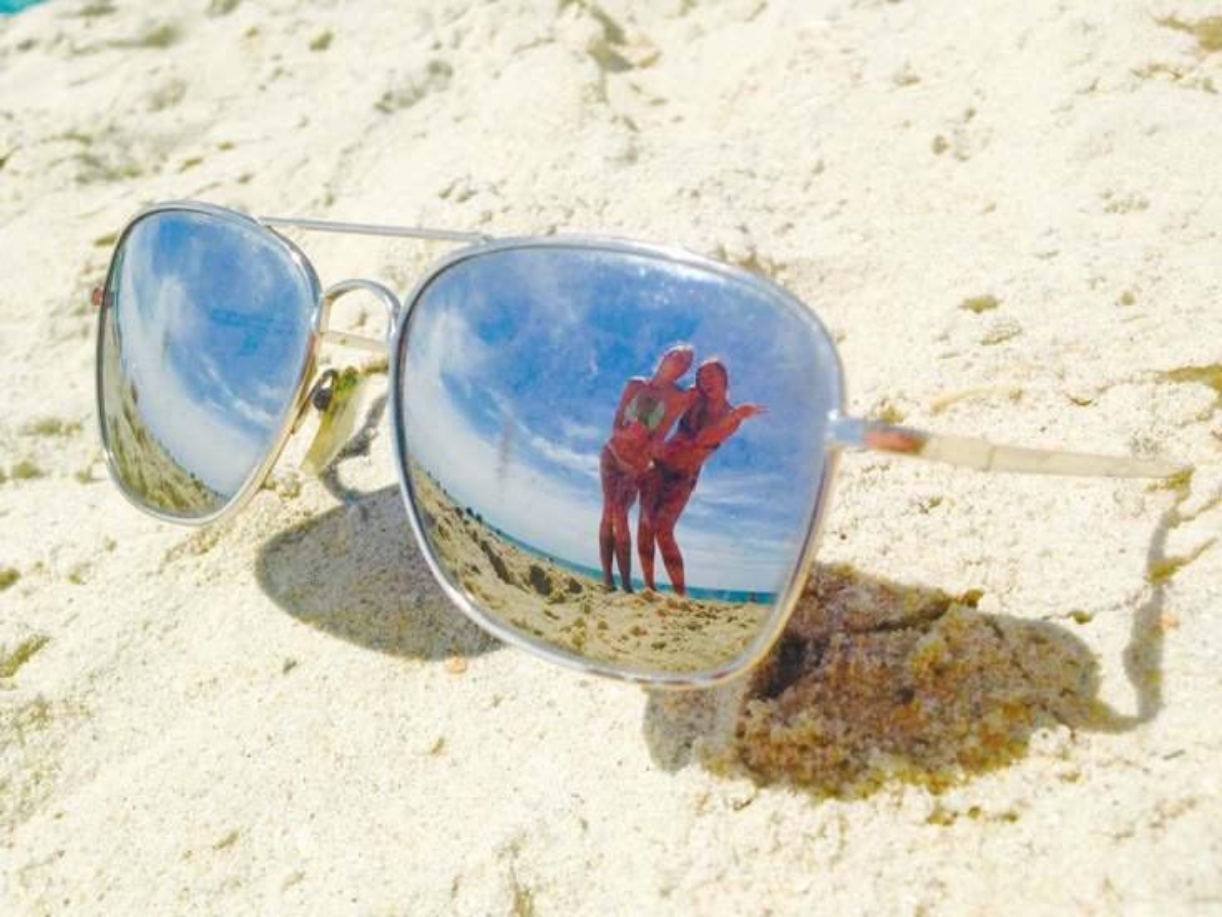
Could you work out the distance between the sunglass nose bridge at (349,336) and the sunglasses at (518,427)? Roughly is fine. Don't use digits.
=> Forty-three millimetres
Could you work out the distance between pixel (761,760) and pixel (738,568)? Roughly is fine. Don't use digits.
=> Twenty-four millimetres
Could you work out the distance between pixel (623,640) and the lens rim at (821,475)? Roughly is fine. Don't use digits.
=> Forty millimetres
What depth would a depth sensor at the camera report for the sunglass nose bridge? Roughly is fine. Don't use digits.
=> Two hundred millimetres
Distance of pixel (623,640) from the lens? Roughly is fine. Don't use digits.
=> One hundred sixty-nine millimetres
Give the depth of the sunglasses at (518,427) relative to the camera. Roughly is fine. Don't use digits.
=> One hundred seventy-four millimetres
